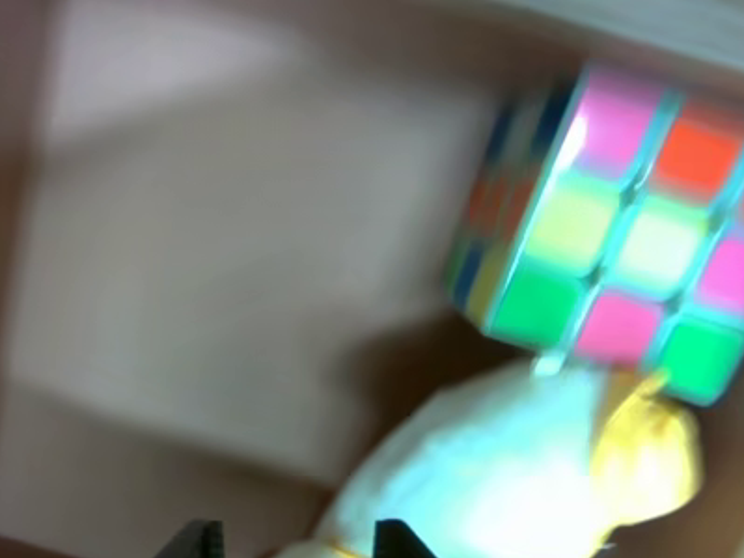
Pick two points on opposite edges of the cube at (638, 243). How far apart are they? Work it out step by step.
Real size ≈ 5.5 cm
Endpoints: (601, 360), (687, 94)
Size in the image = √((687 − 601)² + (360 − 94)²) = 280 px
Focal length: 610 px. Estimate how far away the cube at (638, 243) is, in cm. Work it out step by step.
Distance = focal length × real size / size in the image = 610 × 5.5 / 280 = 12.0 cm
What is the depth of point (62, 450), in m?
0.208
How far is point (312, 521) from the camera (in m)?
0.208
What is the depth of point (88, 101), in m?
0.178
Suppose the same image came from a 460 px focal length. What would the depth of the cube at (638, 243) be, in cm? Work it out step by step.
Distance = focal length × real size / size in the image = 460 × 5.5 / 280 = 9.0 cm
